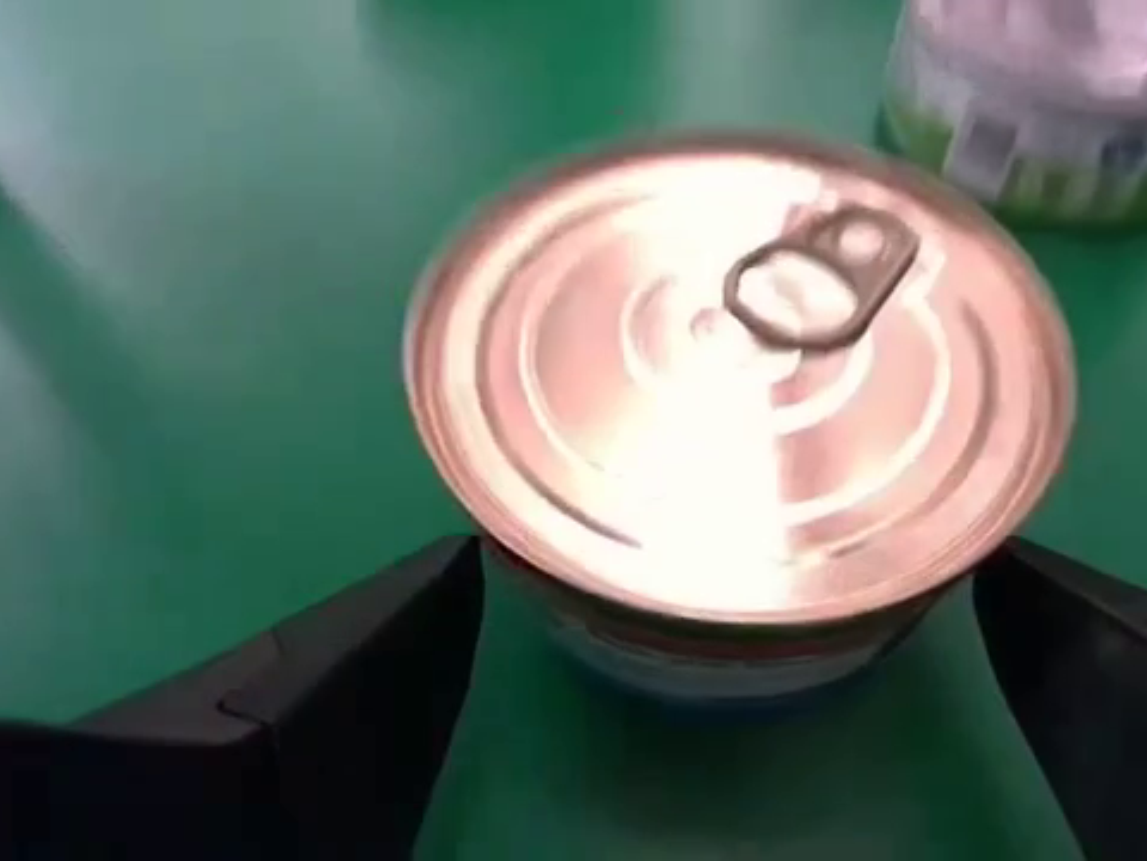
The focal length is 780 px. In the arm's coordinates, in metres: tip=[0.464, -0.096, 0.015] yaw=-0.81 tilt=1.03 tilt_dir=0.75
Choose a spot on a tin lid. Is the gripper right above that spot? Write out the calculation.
Tin lid: pixel (749, 450)
Spot straight below the gripper: (739, 572)
Error right in the picture ≈ -0.001 m
Error up in the picture ≈ -0.001 m
Picture right, in the arm's axes = (cos(yaw), sin(yaw)) = (cos(-0.81), sin(-0.81)) = (0.689, -0.724)
Picture up, in the arm's axes = (-sin(yaw), cos(yaw)) = (0.724, 0.689)
Move = error right × picture right + error up × picture up = -0.001 × (0.689, -0.724) + (-0.001) × (0.724, 0.689) = (-0.001, 0.000) m
New position = tip + move = (0.464, -0.096) + (-0.001, 0.000) = (0.463, -0.096) m
Distance to move = √((-0.001)² + 0.000²) = 0.001 m
Lined up (within 0.02 m)? 0.001 < 0.02, so yes
